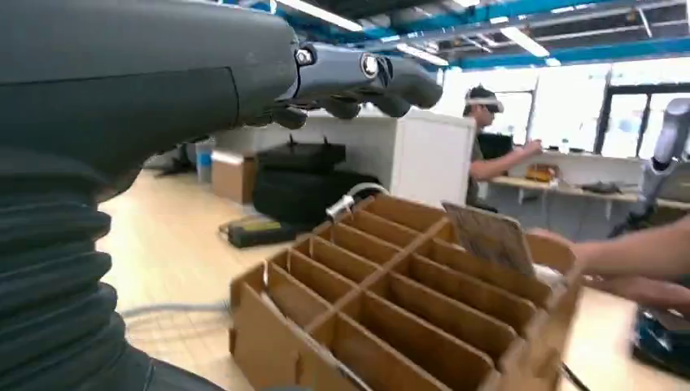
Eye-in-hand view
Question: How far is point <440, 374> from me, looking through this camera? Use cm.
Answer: 20.5 cm

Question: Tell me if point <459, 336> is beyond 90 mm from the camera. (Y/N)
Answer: Y

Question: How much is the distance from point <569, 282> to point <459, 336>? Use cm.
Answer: 8.1 cm

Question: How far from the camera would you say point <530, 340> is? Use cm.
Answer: 19.7 cm

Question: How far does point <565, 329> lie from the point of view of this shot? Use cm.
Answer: 24.8 cm

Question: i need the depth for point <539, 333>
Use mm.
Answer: 204 mm

